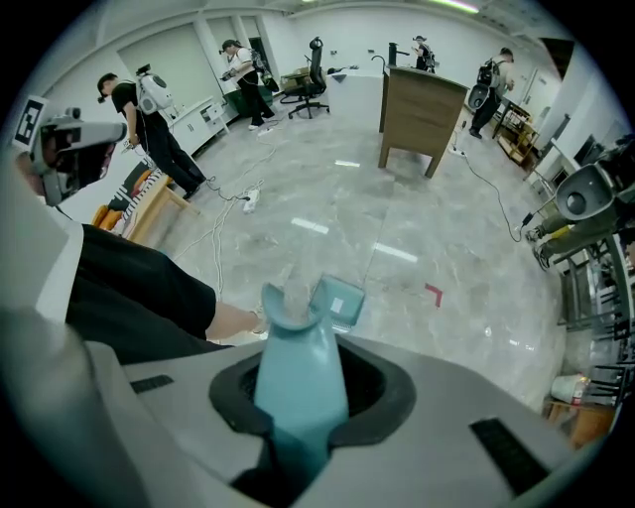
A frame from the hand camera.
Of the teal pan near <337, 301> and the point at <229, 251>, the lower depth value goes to the teal pan near <337, 301>.
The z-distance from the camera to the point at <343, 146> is 1.236 m.
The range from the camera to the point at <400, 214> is 0.873 m.
